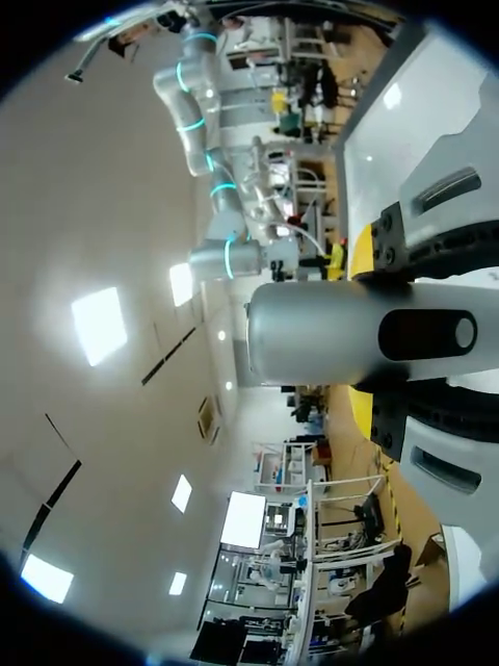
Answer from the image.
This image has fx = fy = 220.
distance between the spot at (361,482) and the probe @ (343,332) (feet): 9.7
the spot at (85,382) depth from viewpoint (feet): 4.9
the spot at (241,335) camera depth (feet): 18.3
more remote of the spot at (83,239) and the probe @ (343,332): spot at (83,239)
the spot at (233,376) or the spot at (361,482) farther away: spot at (233,376)
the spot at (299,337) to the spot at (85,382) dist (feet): 7.0
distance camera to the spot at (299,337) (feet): 0.3
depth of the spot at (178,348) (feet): 10.6
